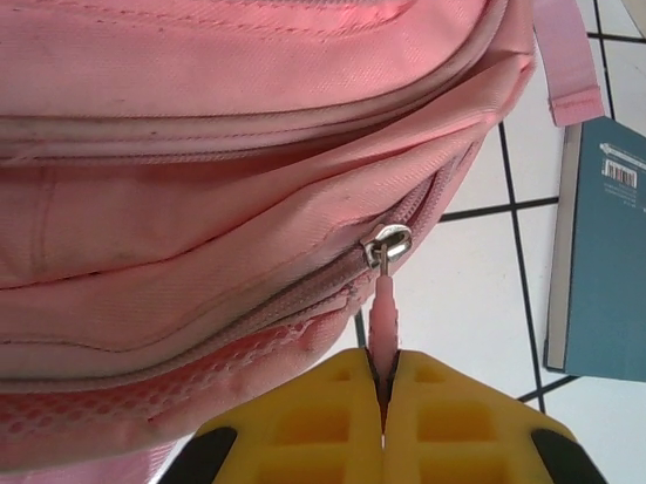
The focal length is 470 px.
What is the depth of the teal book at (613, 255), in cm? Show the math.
Actual size ≈ 14.7 cm
Edges: (604, 376), (623, 126)
Size in the image = √((623 − 604)² + (376 − 126)²) = 251 px
Distance from the camera = focal length × actual size ÷ size in the image = 470 × 14.7 ÷ 251 = 27.5 cm
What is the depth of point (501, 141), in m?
0.248
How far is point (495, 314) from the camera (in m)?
0.236
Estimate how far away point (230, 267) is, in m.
0.134
